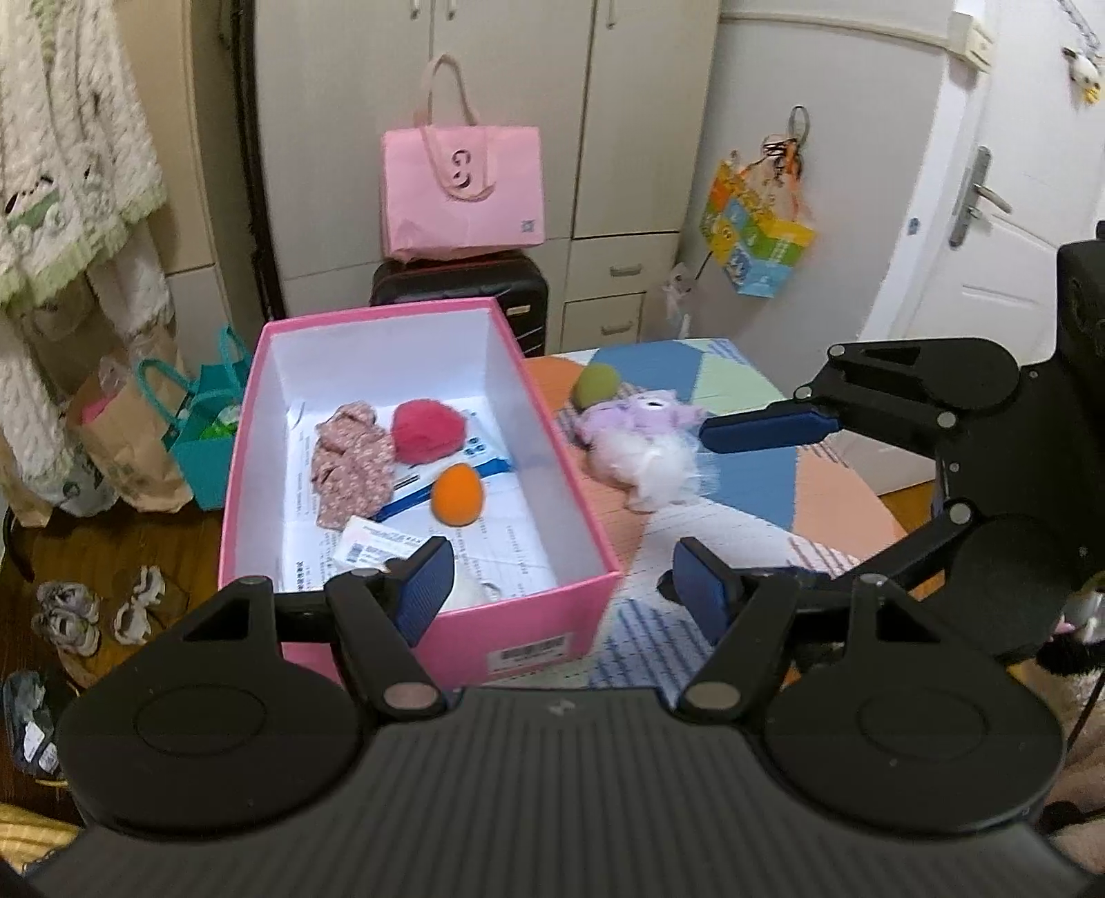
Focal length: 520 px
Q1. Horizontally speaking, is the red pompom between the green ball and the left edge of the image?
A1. yes

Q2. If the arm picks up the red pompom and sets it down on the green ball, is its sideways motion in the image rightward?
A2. yes

